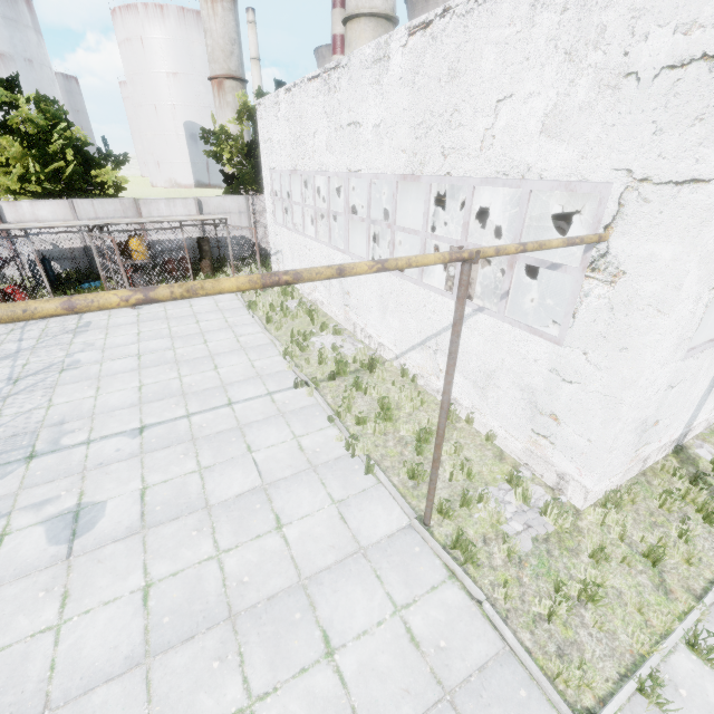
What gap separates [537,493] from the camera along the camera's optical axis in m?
6.64

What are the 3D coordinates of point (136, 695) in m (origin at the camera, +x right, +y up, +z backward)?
(-2.51, -3.86, -4.07)

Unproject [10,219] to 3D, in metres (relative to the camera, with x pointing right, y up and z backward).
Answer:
(-16.50, 6.56, -17.00)

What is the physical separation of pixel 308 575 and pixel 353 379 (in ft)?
18.2

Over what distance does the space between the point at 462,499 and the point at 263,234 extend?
69.3 ft

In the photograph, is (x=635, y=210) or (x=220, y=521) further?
(x=220, y=521)

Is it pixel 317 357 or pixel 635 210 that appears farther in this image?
pixel 317 357

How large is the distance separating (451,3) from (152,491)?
34.2ft

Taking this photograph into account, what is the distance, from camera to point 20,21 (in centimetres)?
6869

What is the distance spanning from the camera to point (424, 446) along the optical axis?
7754 millimetres

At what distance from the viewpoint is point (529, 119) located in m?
5.65

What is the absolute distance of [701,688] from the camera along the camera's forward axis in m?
4.18

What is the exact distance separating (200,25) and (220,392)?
4115 inches

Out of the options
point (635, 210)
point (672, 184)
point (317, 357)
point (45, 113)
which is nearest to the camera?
point (672, 184)

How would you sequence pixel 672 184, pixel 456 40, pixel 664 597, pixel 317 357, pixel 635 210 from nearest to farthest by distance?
1. pixel 672 184
2. pixel 635 210
3. pixel 664 597
4. pixel 456 40
5. pixel 317 357

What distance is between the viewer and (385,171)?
30.2ft

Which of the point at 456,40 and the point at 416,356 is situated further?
the point at 416,356

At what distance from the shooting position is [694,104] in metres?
3.99

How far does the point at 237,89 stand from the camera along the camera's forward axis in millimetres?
55031

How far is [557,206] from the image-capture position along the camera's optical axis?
19.0 m

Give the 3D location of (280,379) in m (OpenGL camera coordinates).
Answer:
(-2.16, -0.65, -10.11)

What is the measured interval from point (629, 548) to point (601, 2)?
776 cm

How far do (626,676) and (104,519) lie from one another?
307 inches
